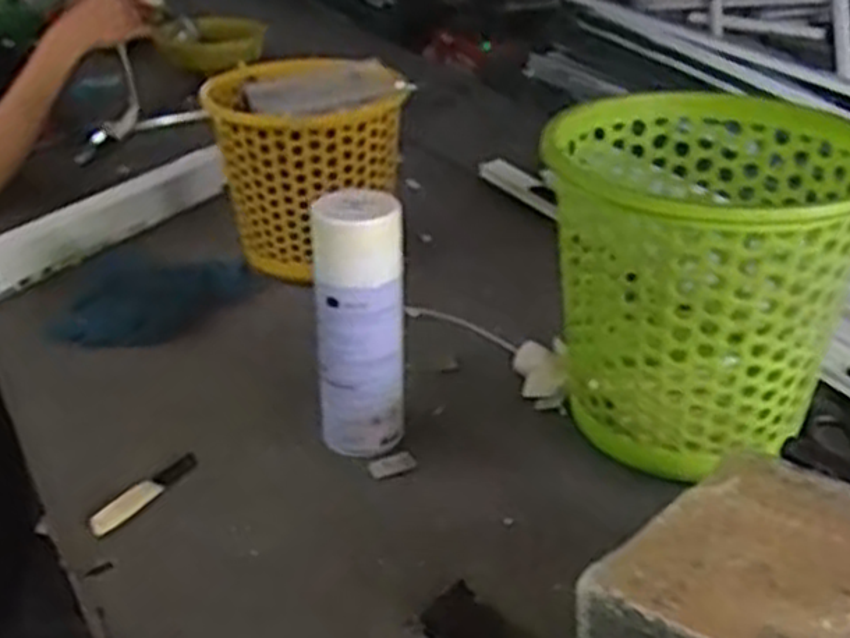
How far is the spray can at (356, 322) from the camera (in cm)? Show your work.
Edge pixels: (354, 187), (364, 457)
Real span ~ 21.0 cm
Span in the image = sqrt((364 - 354)**2 + (457 - 187)**2) = 270 px
Focal length ~ 1030 px
Depth = focal length * real span / span in the image = 1030 * 21.0 / 270 = 80.1 cm
